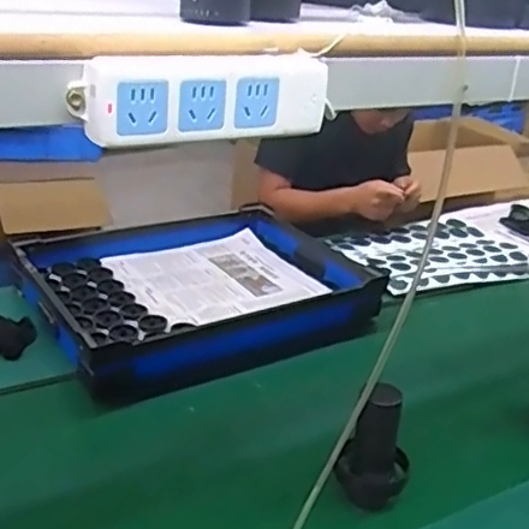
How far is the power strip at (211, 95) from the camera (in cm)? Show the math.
Edge pixels: (66, 105), (328, 100)
Actual size ≈ 17.6 cm
Apparent size = √((328 − 66)² + (105 − 100)²) = 262 px
Focal length ≈ 690 px
Distance = focal length × actual size / apparent size = 690 × 17.6 / 262 = 46.4 cm
